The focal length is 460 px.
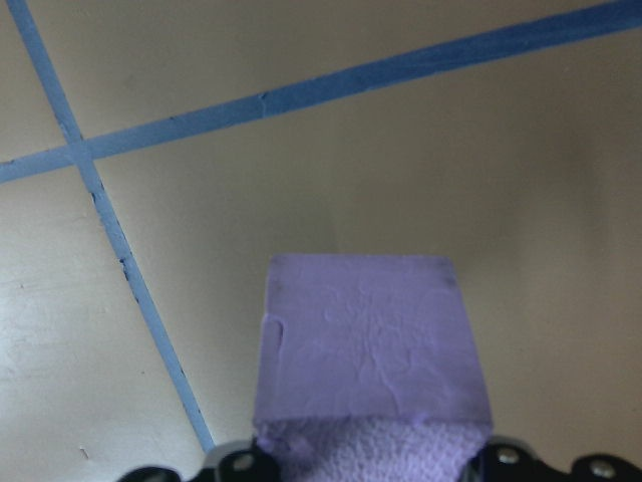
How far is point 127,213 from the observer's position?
234mm

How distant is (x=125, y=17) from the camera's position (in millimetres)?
195

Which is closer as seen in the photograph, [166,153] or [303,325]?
[303,325]

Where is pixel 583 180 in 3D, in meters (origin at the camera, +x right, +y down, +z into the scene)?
(0.100, -0.023, 0.179)

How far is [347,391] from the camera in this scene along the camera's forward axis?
0.12 m

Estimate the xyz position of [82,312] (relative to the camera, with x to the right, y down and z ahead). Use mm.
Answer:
(-140, 42, 267)

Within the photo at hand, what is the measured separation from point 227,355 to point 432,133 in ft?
0.53

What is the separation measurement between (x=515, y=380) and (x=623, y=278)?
68 mm

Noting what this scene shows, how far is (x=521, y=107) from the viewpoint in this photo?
0.17 m

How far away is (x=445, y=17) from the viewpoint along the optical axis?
0.17m

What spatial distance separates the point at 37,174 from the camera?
23.8 centimetres

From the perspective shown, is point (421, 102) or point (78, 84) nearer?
point (421, 102)

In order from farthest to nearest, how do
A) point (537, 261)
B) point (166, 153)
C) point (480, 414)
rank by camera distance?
point (166, 153) > point (537, 261) > point (480, 414)

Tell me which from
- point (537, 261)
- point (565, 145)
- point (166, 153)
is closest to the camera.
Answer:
point (565, 145)

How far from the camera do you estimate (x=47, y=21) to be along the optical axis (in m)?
0.20

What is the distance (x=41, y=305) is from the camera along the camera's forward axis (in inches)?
10.76

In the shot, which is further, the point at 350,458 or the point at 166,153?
the point at 166,153

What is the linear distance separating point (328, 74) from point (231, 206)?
0.08 m

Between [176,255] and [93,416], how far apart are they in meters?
0.14

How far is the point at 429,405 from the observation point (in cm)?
11.8

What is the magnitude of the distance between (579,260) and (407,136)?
88 mm

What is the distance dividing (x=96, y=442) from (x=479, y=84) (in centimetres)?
31.8

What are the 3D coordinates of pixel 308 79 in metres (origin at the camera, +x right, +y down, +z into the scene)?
(-0.007, -0.065, 0.189)
